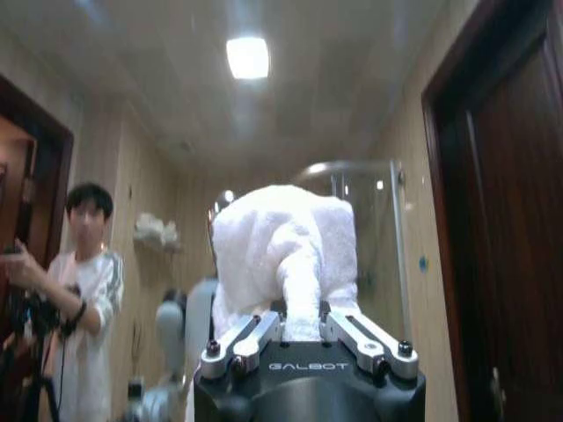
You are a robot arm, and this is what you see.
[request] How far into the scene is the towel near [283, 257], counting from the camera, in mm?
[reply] Approximately 204 mm.
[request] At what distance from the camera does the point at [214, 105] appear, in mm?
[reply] Approximately 2067 mm.
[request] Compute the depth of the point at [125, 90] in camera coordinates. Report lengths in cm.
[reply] Approximately 190 cm.
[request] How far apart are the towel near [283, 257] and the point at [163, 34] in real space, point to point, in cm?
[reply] Approximately 168 cm.
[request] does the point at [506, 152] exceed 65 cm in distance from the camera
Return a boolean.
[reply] True
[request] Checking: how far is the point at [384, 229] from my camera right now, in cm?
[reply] Approximately 214 cm.
